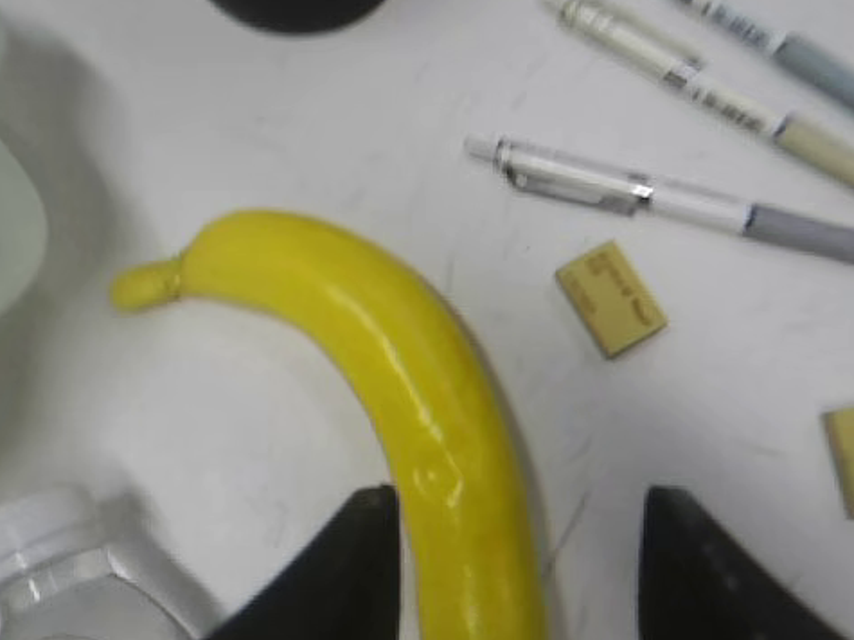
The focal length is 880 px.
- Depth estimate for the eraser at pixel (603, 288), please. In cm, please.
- 26.7cm.
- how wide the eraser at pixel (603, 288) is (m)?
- 0.021m.
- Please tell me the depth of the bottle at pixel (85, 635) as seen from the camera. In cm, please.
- 21.9cm.
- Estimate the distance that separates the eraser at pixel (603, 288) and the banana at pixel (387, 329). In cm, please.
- 6.9cm.
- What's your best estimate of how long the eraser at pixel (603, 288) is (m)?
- 0.031m.
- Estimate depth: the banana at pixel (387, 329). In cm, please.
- 24.0cm.
